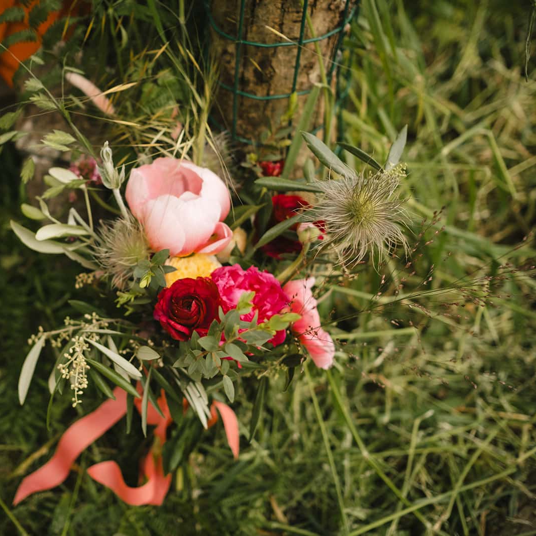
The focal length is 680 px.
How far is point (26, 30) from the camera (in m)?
0.523
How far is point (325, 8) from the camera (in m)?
0.515
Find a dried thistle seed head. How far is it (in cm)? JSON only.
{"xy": [362, 214], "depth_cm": 43.8}
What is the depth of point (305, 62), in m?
0.541
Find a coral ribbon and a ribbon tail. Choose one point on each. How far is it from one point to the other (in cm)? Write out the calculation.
Coral ribbon: pixel (111, 467), depth ≈ 59.3 cm
Ribbon tail: pixel (73, 446), depth ≈ 59.3 cm
Offset across the image ≈ 3.9 cm
Depth offset = 59.3 - 59.3 = 0.0 cm
Distance = √(offset across the image² + depth offset²) = √(3.9² + 0.0²) = 3.9 cm
